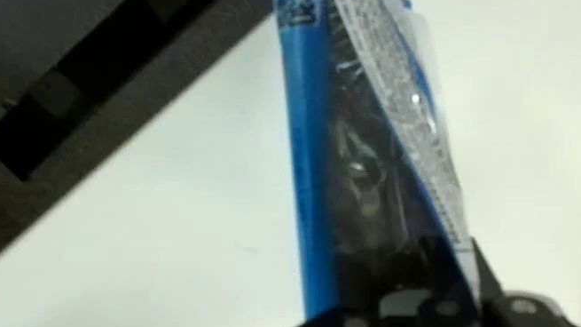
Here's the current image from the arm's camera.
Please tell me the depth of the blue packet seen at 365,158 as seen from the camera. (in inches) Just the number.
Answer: 5.5
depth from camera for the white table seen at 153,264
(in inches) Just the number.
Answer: 8.9
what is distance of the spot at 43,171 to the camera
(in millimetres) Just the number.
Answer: 955
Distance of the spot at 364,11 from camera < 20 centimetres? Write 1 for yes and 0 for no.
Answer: 1
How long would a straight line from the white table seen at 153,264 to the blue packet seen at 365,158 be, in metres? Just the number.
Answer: 0.113
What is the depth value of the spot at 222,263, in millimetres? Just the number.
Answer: 226
